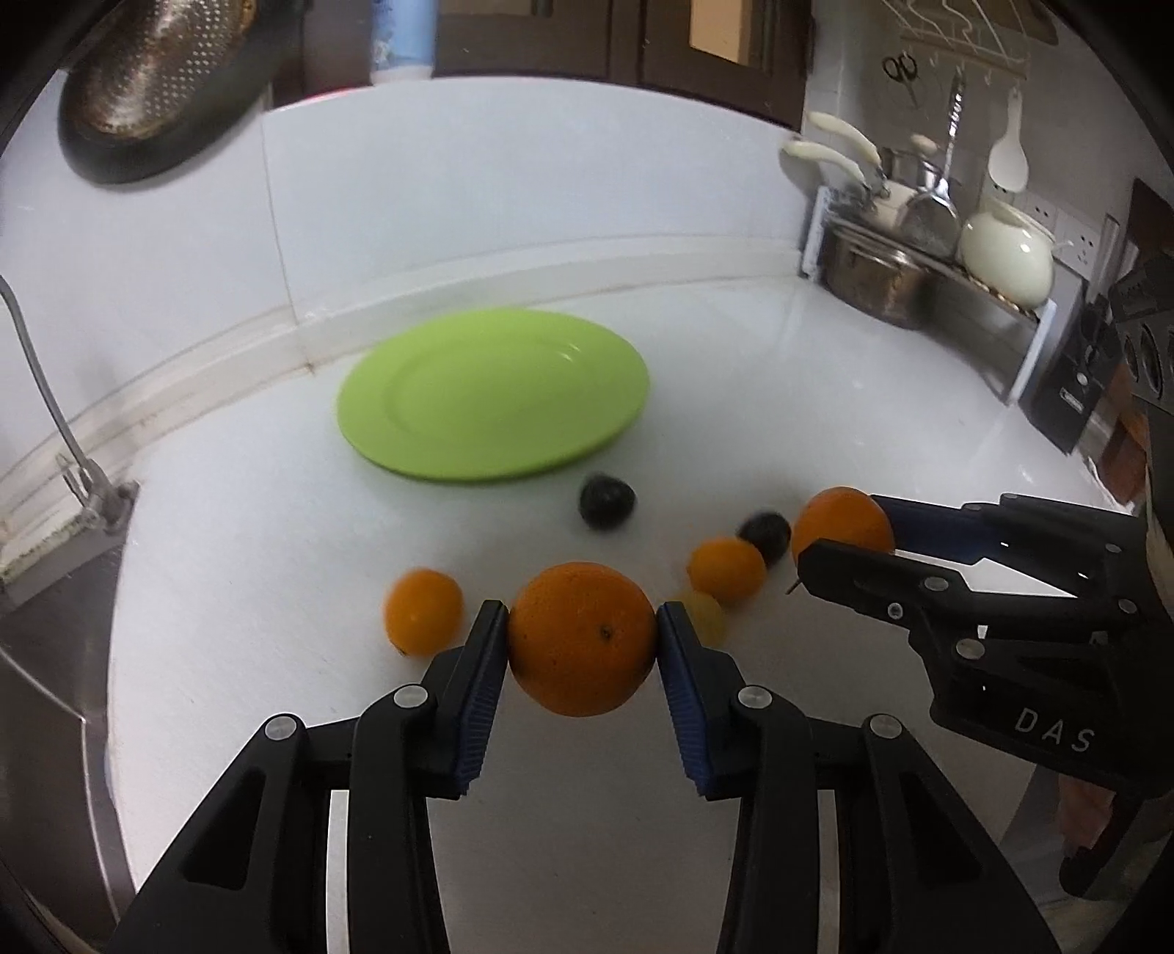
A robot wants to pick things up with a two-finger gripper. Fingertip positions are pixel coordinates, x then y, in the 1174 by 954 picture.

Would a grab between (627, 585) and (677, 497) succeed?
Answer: No

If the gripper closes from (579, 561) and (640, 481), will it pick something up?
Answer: Yes

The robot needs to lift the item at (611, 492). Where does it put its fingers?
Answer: [[563, 553], [638, 478]]

